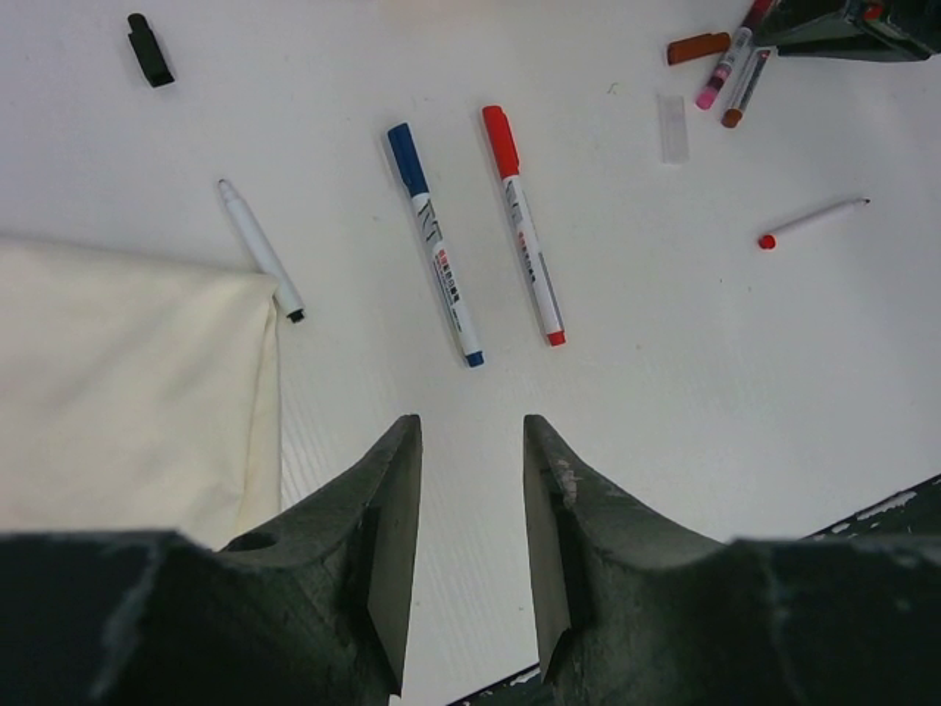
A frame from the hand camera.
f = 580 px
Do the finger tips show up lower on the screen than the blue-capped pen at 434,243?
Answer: Yes.
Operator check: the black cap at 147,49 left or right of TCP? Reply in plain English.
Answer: Compared with the jaws, the black cap at 147,49 is off to the left.
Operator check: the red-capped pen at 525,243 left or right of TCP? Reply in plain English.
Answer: Compared with the jaws, the red-capped pen at 525,243 is off to the right.
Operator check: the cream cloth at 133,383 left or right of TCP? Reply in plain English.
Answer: Compared with the jaws, the cream cloth at 133,383 is off to the left.
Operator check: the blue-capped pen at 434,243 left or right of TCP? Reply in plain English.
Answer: Compared with the jaws, the blue-capped pen at 434,243 is off to the left.
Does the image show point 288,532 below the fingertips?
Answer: Yes.
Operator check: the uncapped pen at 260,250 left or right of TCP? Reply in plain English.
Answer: Compared with the jaws, the uncapped pen at 260,250 is off to the left.
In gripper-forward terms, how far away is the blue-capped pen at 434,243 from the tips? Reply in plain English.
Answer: Only counting the approach direction, the blue-capped pen at 434,243 is forward of the fingertip plane by 16.6 centimetres.
